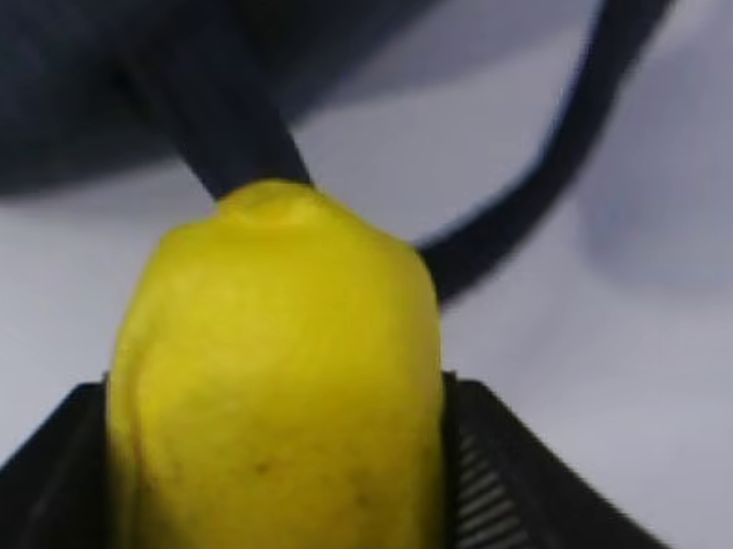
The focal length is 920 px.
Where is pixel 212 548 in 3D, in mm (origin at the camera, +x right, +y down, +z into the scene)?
(-16, 28, 95)

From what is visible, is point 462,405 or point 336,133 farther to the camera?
point 336,133

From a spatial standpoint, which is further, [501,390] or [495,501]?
[501,390]

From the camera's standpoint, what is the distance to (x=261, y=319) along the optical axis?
0.312ft

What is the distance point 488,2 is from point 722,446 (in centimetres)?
16.6

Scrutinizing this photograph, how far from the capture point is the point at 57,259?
298 millimetres

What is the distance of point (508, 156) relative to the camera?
1.033 ft

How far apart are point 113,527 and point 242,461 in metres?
0.022

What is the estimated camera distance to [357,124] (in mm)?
310

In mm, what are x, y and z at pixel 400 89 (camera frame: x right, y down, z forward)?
(11, -63, 313)

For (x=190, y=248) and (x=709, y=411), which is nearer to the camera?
(x=190, y=248)

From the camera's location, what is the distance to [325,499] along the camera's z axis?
0.095m

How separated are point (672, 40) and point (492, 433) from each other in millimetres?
259

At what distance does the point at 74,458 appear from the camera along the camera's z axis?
0.305 feet

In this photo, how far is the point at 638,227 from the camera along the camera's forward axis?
318mm

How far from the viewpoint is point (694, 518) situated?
0.311 metres

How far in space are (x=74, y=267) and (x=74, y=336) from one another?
23 millimetres

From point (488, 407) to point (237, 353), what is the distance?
0.032 m

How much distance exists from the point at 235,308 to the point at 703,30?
10.95 inches

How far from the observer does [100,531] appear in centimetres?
10.2

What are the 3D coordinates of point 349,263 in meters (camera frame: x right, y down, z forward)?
(-0.002, -0.001, 0.102)
